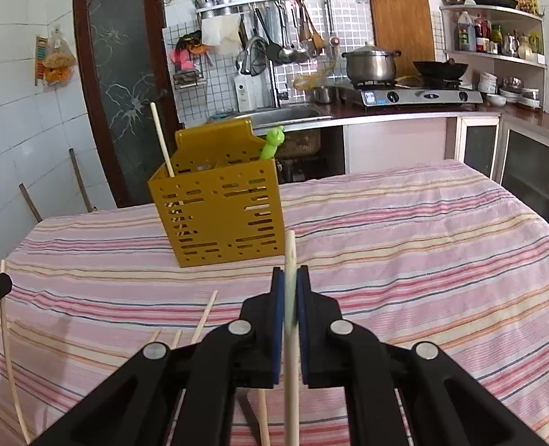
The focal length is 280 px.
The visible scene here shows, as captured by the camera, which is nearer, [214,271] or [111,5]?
[214,271]

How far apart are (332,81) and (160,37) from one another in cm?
105.0

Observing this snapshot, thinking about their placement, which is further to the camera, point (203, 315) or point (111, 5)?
point (111, 5)

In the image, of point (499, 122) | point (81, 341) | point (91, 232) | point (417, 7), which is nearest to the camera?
point (81, 341)

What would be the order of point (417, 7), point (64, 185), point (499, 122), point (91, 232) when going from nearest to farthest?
1. point (91, 232)
2. point (499, 122)
3. point (417, 7)
4. point (64, 185)

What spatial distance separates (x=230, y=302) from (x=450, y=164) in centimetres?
50.3

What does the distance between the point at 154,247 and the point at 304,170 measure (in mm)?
1253

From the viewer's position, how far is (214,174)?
30.1 cm

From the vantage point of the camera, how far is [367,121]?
3.266ft

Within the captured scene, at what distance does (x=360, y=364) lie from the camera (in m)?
0.06

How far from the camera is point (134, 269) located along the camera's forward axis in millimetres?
366

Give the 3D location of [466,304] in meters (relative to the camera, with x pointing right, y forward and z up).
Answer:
(0.193, 0.225, -0.088)

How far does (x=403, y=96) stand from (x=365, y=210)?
3.025 ft

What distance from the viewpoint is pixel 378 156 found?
113.3cm

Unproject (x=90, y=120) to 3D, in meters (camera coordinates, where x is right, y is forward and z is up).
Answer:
(-1.237, 1.442, 0.647)

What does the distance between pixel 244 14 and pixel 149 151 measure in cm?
101.7

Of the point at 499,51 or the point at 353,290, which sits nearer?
the point at 353,290

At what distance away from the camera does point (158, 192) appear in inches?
12.15

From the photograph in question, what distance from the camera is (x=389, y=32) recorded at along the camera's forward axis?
1256 mm

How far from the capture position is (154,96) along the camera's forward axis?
1.43m

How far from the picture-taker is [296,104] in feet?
4.57

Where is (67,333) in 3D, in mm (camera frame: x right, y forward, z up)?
(-268, 263, -148)

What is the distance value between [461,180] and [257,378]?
515mm
